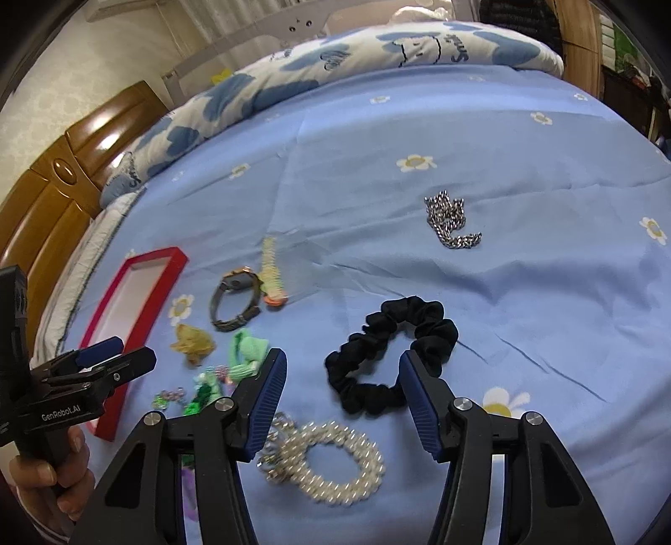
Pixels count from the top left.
Q: At what distance from the camera does the spot at pixel (173, 427) appear in mm? Number only.
A: 64
Q: Could you work out the distance between the spot at pixel (153, 321) and the spot at pixel (319, 201) in mm? Number only.
A: 263
Q: Please compare the spot at pixel (126, 290) and the spot at pixel (407, 163) and say which is nearer to the camera.
A: spot at pixel (407, 163)
Q: Of the spot at pixel (153, 321) and the spot at pixel (205, 114), which has the smaller depth?
A: spot at pixel (153, 321)
Q: How long would a straight line from the spot at pixel (205, 114) to the spot at pixel (126, 290) be in mm? Number only.
A: 686
Q: So is the spot at pixel (319, 201) further from the camera than 100 mm, would you say?
A: yes
Q: So how far away from us is the spot at pixel (254, 257) in this picture in mm? Number only.
A: 274
